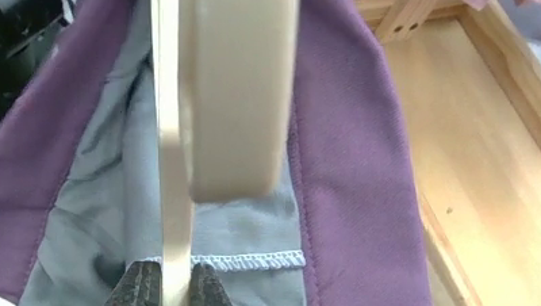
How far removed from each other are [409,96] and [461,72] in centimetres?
8.6

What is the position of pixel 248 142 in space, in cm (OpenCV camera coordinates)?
(-0.3, -0.1, 7.3)

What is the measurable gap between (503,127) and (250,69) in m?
0.678

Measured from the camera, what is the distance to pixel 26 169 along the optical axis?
232mm

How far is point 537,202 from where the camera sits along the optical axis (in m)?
0.655

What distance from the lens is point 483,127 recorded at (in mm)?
686

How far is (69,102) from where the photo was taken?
23.2cm

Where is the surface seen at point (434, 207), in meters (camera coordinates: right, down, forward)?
(0.163, 0.057, 0.613)

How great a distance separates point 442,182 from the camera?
2.077 ft

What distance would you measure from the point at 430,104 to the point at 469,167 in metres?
0.082

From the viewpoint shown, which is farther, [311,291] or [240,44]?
[311,291]

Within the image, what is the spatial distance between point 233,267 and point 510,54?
60.6 cm

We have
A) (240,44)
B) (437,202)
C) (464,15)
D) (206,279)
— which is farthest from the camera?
(464,15)

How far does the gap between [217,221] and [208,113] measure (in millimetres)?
137

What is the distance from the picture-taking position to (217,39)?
67mm

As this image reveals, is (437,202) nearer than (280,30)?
No

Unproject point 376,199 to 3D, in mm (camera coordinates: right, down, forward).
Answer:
(35, 16, 205)

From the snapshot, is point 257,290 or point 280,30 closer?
point 280,30

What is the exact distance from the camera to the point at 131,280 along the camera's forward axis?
0.397 ft

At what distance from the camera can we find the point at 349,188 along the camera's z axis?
0.680 ft

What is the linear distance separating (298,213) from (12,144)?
0.119 meters

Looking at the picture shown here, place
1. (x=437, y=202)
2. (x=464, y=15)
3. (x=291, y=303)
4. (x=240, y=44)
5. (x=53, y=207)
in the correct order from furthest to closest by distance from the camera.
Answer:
(x=464, y=15)
(x=437, y=202)
(x=53, y=207)
(x=291, y=303)
(x=240, y=44)

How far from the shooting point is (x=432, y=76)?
70.4cm
